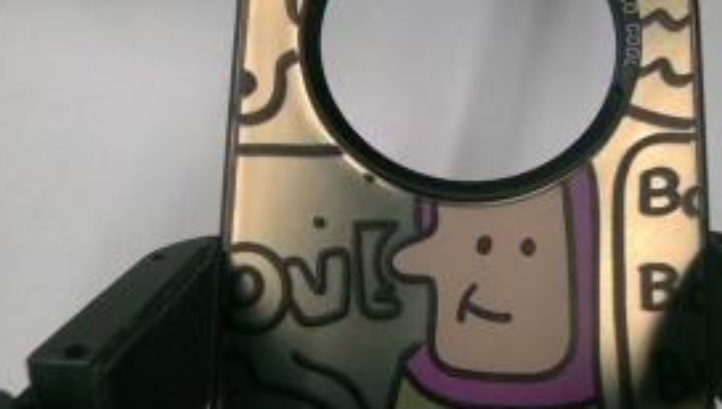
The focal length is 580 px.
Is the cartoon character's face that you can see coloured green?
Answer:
No, it's tan.
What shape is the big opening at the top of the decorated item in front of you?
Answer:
The opening is round, like a circle.
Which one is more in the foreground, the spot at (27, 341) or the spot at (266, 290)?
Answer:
spot at (266, 290)
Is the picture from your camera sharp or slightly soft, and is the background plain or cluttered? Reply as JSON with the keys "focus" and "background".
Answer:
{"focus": "slightly soft", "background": "plain"}
